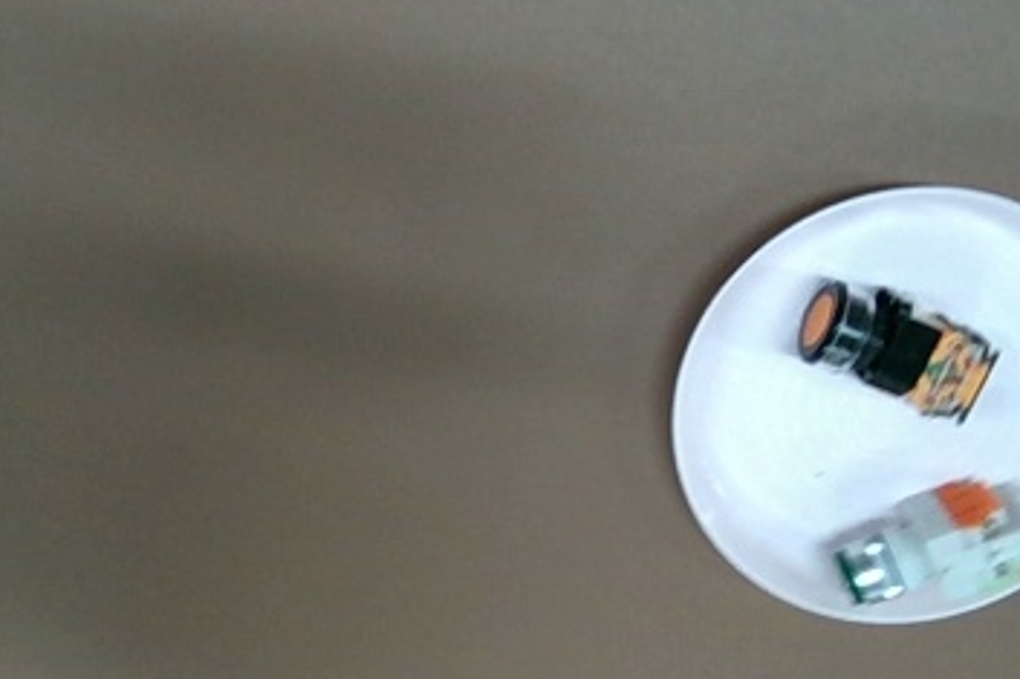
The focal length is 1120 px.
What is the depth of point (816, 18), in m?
0.419
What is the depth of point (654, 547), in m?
0.486
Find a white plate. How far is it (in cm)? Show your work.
Location: (796, 455)
Opposite edges: (910, 189), (910, 622)
Size in pixels = 622 − 189 = 433 px
Real size ≈ 18.1 cm
Distance from the camera = focal length × real size ÷ size in pixels = 1120 × 18.1 ÷ 433 = 46.8 cm
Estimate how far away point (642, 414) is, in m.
0.469
